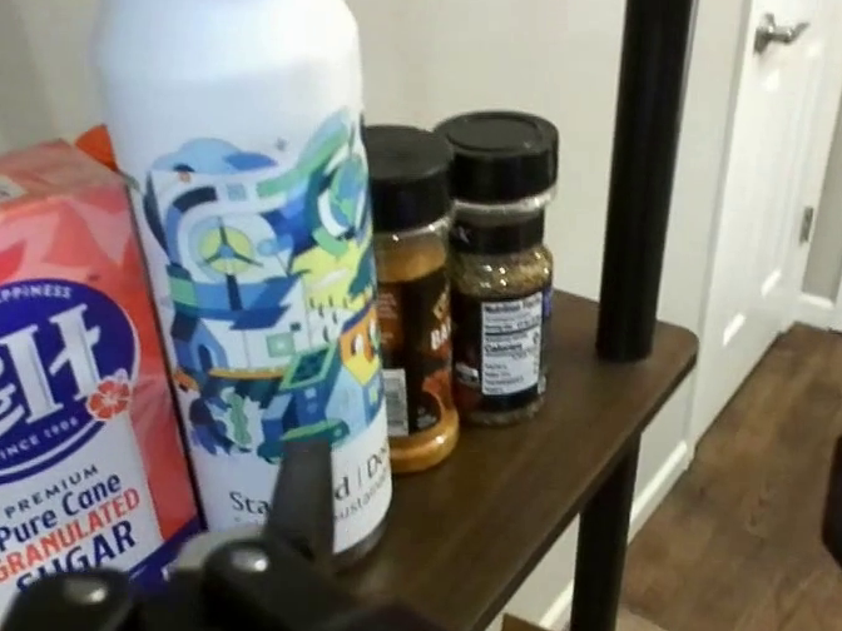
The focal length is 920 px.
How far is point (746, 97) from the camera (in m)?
1.691
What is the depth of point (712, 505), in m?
2.158
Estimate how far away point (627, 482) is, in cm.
53.0
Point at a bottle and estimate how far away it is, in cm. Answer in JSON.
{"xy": [227, 29], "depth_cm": 23.5}
